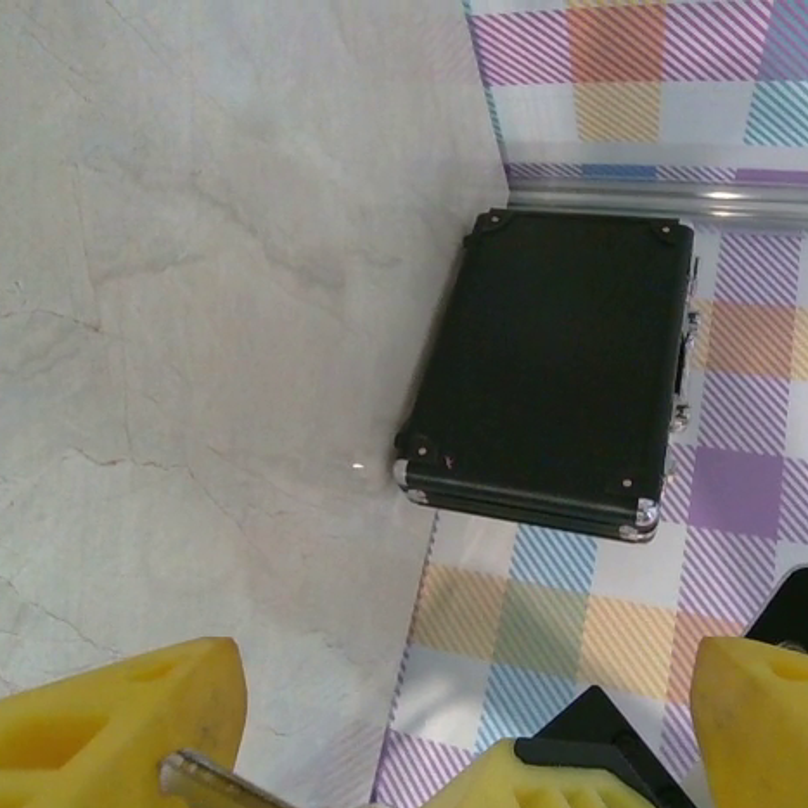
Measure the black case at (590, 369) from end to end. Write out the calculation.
True size ~ 22.6 cm
Edges: (430, 341), (689, 387)
Size in pixels = sqrt((689 - 430)**2 + (387 - 341)**2) = 263 px
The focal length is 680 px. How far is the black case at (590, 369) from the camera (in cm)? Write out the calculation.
Distance from the camera = focal length * true size / size in pixels = 680 * 22.6 / 263 = 58.4 cm
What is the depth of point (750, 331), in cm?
75.8
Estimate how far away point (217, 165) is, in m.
0.306
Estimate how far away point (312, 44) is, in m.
0.366
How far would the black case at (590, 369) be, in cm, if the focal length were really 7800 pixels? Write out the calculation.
Distance from the camera = focal length * true size / size in pixels = 7800 * 22.6 / 263 = 670.3 cm
